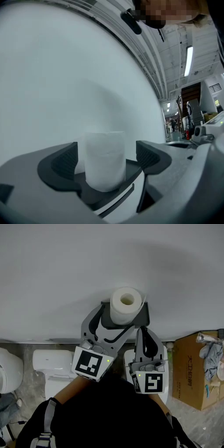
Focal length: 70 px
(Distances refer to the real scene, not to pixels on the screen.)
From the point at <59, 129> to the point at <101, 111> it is 13.8 centimeters.
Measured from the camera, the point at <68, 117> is 14.3 centimeters away.
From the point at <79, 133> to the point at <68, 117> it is 4.9 centimeters.
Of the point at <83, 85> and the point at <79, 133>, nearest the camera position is the point at <79, 133>.
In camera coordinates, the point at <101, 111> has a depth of 22.3 centimeters.
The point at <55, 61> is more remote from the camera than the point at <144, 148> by 6.8 centimeters.
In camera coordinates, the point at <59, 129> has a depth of 12.2 centimeters.
